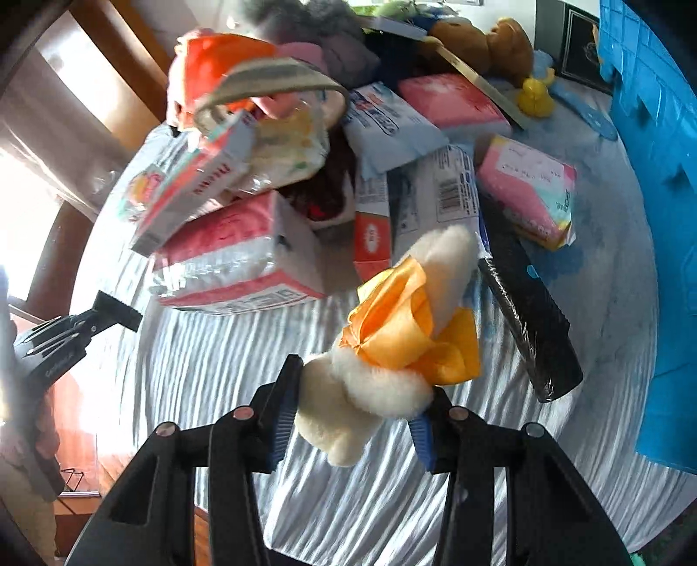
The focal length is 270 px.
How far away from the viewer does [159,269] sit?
6.09 inches

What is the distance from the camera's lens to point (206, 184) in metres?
0.118

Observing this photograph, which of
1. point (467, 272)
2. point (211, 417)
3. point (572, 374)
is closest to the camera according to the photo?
point (467, 272)

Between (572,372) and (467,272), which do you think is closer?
(467,272)

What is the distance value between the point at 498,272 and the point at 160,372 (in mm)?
318

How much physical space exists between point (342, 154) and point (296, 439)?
8.34 inches

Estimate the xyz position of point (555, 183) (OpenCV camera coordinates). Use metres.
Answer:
(0.152, -0.081, 0.140)

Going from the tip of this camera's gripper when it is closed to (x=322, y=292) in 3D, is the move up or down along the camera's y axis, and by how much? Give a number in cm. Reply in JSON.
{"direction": "up", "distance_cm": 3.8}

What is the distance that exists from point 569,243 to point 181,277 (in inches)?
10.74

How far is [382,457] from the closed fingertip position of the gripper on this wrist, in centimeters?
8.1

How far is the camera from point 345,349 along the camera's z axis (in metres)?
0.097

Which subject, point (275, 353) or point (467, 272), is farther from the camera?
point (275, 353)

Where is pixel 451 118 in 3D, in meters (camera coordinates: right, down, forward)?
(0.087, -0.149, 0.180)

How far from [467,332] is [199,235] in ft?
0.514

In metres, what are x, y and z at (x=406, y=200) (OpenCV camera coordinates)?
(0.043, -0.069, 0.187)

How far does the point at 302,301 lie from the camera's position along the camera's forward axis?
19.9 cm

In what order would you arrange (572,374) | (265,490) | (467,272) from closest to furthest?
1. (467,272)
2. (572,374)
3. (265,490)

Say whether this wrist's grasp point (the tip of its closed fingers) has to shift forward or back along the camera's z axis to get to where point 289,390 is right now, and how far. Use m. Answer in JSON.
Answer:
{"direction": "back", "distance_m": 0.038}

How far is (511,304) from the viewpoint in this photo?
0.142m

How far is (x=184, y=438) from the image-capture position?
0.211 ft

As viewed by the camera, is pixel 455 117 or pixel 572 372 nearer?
pixel 572 372

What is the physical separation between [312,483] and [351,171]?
0.235 meters

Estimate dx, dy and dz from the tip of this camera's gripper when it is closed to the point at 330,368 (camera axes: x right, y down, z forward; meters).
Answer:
(-0.008, -0.008, -0.028)

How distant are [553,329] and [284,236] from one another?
0.561ft

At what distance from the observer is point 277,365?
0.641ft

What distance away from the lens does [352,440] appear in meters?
0.095

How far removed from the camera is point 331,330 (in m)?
0.195
